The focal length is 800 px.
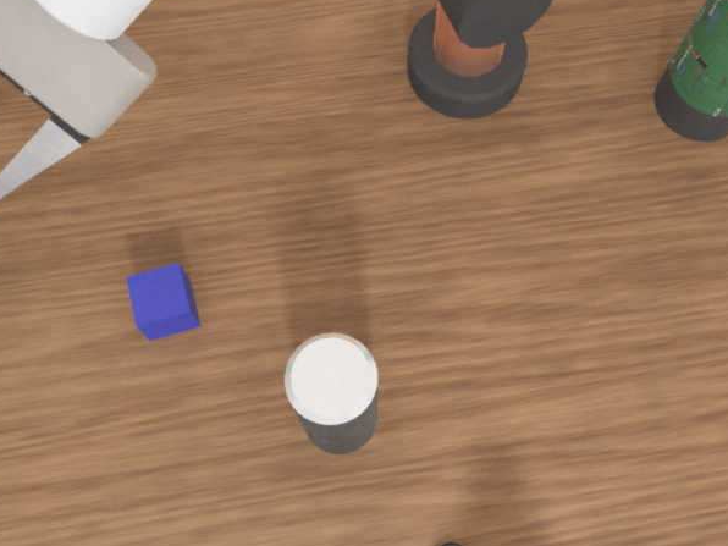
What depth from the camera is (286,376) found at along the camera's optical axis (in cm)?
45.8

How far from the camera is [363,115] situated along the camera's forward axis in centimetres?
66.7

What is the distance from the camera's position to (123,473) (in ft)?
1.868

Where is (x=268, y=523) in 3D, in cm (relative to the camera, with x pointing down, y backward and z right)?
(17.2, -55.6, -6.6)

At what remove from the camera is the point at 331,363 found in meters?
0.457

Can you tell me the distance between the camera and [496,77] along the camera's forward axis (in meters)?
0.637

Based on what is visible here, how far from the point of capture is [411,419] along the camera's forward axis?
0.579 metres

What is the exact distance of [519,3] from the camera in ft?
1.785

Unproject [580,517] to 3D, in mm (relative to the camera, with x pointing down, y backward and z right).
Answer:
(170, -554, 151)

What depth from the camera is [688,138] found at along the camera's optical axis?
25.77 inches

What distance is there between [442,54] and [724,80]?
0.212 metres

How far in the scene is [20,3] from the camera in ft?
1.467

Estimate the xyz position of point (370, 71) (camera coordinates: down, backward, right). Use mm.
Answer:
(-173, -682, 6)
